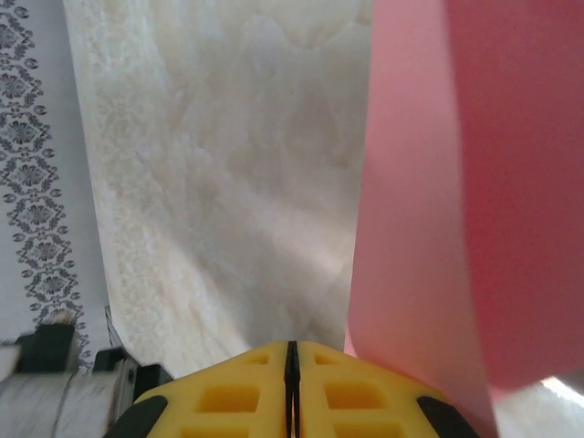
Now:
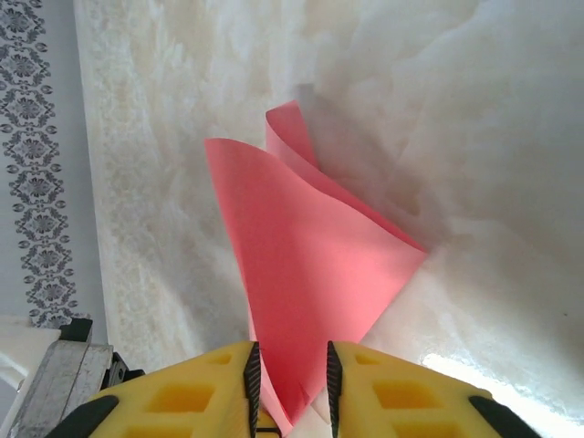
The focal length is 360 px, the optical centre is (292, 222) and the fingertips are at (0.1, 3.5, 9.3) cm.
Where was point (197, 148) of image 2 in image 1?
[225, 55]
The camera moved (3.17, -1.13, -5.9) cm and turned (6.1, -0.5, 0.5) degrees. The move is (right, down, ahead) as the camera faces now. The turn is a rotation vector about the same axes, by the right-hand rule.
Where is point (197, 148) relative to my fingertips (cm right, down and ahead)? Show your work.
Same point in image 1: (225, 55)
Lens distortion: small
With the camera's turn undone = (225, 55) rotated by (-6.1, 0.5, -0.5) degrees = (230, 100)
Disparity in y = 100 - 148 = -48 px
Pixels from centre = 100 - 222 = -122 px
Depth = (focal length * move down - pixels from centre * move ahead) / disparity = (360 * (-1.13) - (-122) * (-5.9)) / (-48) = (-406.8 - 719.8) / (-48) = -1126.6 / (-48) = 23.5 cm
Right of the camera = (x - centre x) * depth / focal length = (197 - 292) * 23.5 / 360 = -6.2 cm
Down from the camera = (y - centre y) * depth / focal length = (148 - 222) * 23.5 / 360 = -4.8 cm
From the fingertips = (right, down, depth) - fingertips = (-6.2, -4.8, 23.5) - (0.1, 3.5, 9.3) = (-6.3, -8.3, 14.2) cm
If I closed now, would that point be between the fingertips? no
